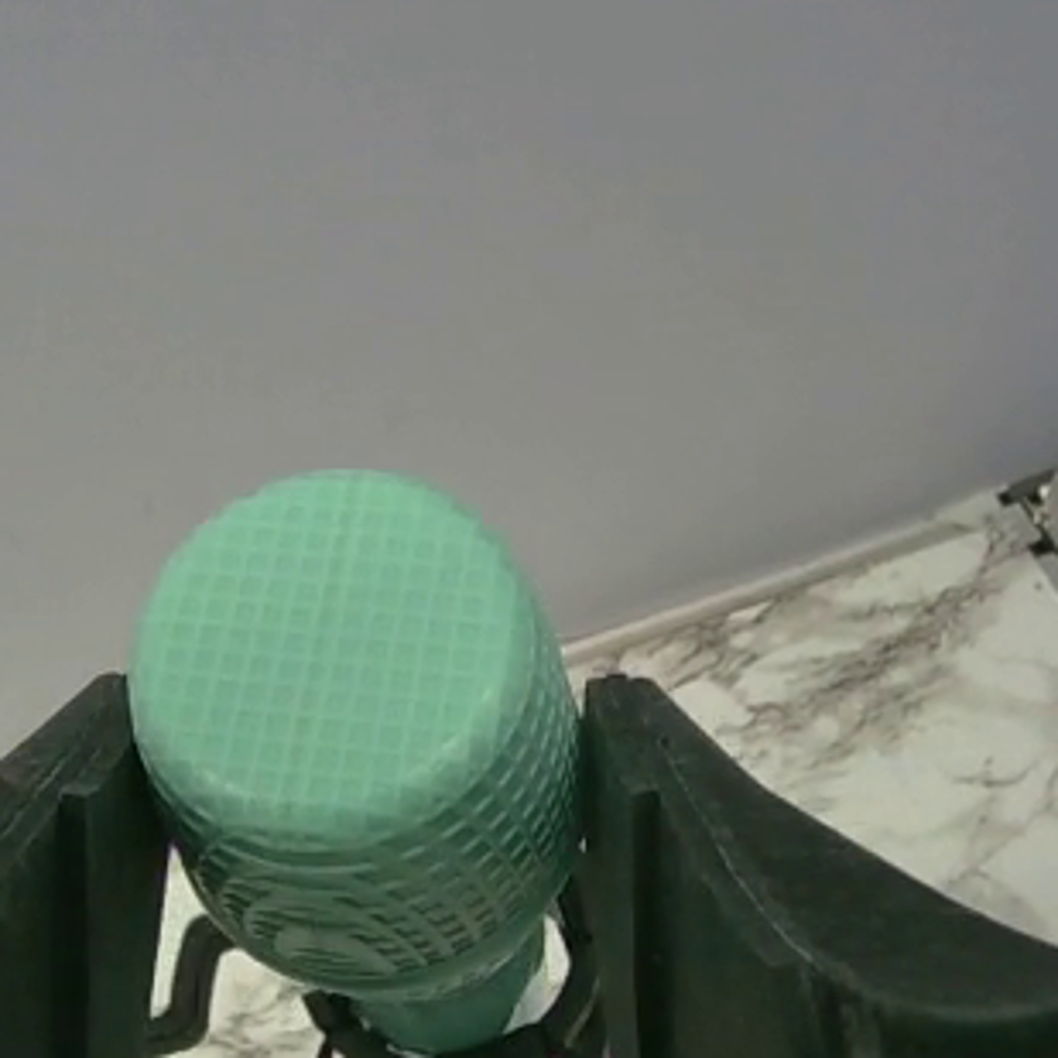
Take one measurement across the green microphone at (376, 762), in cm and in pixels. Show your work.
Real span ≈ 3.8 cm
Endpoints: (177, 840), (570, 688)
Span in the image = sqrt((570 - 177)^2 + (840 - 688)^2) = 421 px
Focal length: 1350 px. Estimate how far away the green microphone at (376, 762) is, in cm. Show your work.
Depth = focal length * real span / span in the image = 1350 * 3.8 / 421 = 12.2 cm
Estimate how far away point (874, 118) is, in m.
0.414
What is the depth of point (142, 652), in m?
0.120
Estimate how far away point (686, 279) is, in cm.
44.5
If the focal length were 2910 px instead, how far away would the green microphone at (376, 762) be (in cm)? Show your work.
Depth = focal length * real span / span in the image = 2910 * 3.8 / 421 = 26.3 cm
